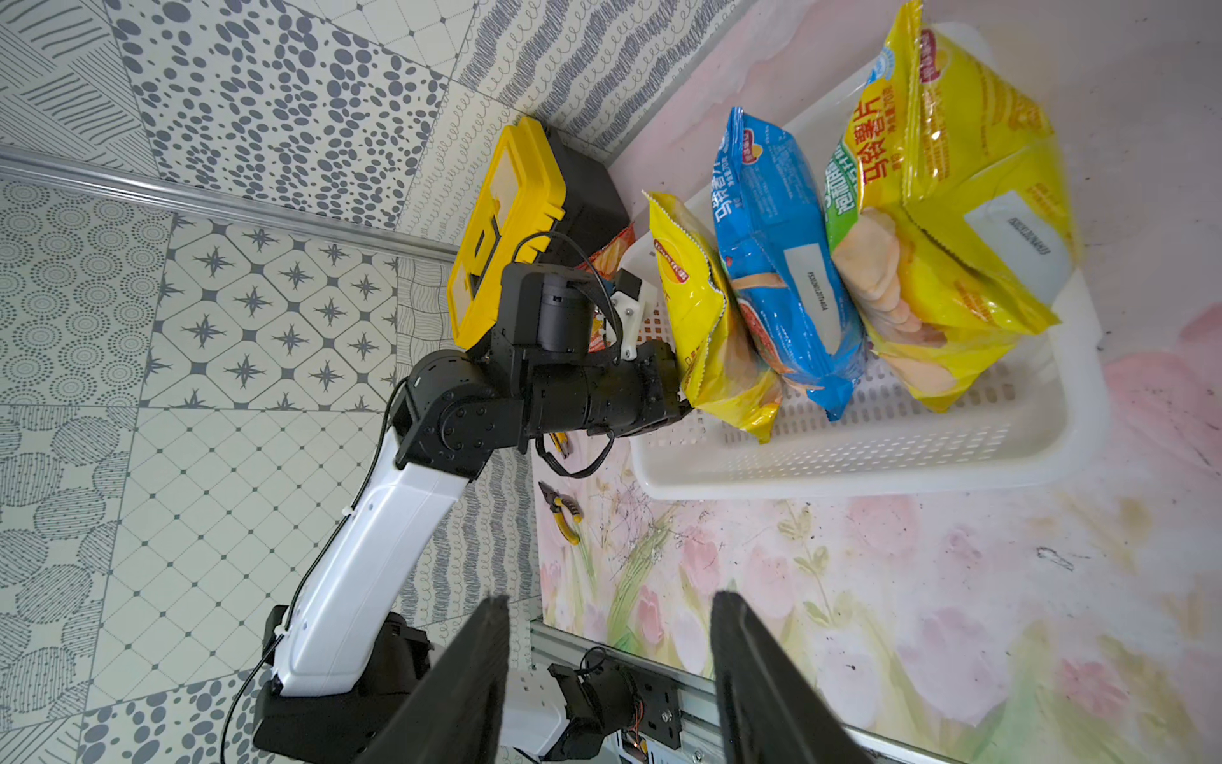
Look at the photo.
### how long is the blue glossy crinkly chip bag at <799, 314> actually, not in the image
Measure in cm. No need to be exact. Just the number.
26

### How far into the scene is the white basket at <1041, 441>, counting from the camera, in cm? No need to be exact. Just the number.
22

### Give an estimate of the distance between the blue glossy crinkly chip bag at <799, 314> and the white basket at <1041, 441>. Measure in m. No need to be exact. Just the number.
0.14

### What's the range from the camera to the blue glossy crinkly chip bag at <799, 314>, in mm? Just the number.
230

